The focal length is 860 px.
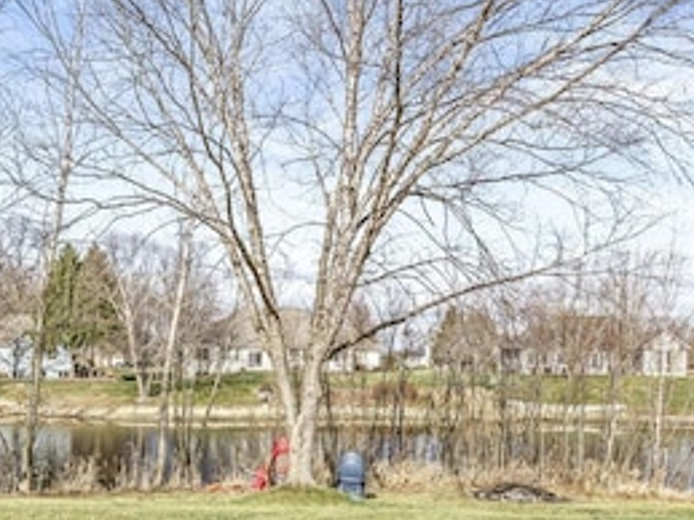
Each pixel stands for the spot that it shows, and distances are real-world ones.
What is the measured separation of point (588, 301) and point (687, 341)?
19.7 ft

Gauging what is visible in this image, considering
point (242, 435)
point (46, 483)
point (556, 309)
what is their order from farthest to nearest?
point (242, 435) > point (556, 309) > point (46, 483)

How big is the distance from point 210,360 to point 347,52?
19773 mm

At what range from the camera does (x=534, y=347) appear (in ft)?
57.2

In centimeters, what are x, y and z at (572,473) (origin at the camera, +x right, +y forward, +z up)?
(386, 1503, -372)

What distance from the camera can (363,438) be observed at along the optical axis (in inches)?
682

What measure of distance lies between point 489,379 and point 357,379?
3.92 m

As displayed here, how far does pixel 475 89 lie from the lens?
10251 millimetres

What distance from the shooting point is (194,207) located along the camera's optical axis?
10.6 metres

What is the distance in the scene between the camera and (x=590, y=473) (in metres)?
14.9

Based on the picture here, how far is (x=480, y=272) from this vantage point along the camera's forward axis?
10.4 meters

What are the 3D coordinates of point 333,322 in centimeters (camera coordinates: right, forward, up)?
(-18, 1049, -79)

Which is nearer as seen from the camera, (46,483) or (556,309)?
(46,483)

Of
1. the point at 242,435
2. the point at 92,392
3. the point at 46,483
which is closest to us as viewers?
the point at 46,483

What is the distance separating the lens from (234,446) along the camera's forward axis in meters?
18.6

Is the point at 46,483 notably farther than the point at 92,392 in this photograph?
No

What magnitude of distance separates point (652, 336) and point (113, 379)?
28815 millimetres

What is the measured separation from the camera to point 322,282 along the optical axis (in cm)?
1065

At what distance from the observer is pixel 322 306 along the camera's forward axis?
418 inches

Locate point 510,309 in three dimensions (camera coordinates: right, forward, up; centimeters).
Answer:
(212, 1165, -70)

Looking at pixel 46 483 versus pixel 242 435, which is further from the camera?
pixel 242 435

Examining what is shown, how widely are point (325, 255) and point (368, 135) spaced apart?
1.51 meters

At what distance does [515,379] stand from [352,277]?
7.97 meters
